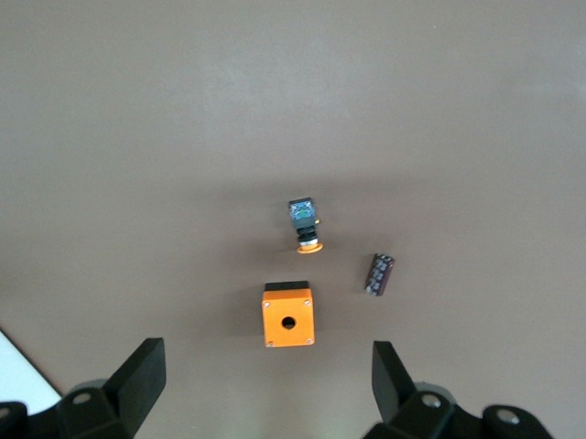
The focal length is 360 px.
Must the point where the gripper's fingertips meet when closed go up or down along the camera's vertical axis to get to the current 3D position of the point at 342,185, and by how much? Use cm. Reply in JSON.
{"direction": "up", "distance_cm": 11.4}

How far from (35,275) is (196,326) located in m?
0.265

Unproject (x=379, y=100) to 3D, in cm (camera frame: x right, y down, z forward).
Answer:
(12.0, -17.3, 50.6)

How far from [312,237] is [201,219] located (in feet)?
0.561

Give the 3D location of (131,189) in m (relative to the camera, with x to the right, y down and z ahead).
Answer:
(-0.244, -0.047, 0.526)

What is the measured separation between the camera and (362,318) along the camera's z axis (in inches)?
23.37

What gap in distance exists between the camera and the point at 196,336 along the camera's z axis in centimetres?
59.1

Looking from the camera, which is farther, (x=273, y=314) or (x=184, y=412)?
(x=184, y=412)

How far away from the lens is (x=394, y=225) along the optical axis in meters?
0.554

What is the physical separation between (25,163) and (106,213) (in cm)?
13.2

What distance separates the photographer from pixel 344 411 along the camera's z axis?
640 millimetres

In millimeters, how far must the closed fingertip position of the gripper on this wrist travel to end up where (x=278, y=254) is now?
397

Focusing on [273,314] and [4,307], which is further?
[4,307]

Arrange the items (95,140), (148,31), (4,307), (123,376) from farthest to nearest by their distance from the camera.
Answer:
(4,307) > (95,140) > (148,31) > (123,376)

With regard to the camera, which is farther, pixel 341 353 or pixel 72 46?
pixel 341 353

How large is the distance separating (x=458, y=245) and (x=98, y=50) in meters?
0.601

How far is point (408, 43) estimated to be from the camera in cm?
48.8

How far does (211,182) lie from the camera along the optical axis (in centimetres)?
52.7

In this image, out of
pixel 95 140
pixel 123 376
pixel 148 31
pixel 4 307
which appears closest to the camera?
pixel 123 376

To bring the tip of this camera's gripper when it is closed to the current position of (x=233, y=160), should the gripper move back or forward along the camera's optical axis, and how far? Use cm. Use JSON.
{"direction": "forward", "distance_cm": 35.7}

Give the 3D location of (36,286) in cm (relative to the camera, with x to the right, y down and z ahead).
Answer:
(-41.3, 10.5, 56.0)

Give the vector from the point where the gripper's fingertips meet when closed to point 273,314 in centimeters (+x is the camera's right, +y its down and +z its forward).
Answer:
(-2.1, 7.7, 35.4)

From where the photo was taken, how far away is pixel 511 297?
59.3 centimetres

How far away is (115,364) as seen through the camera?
0.600 metres

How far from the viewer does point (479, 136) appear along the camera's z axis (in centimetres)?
52.4

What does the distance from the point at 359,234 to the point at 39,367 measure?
58.2 centimetres

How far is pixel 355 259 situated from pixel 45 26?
54.4 centimetres
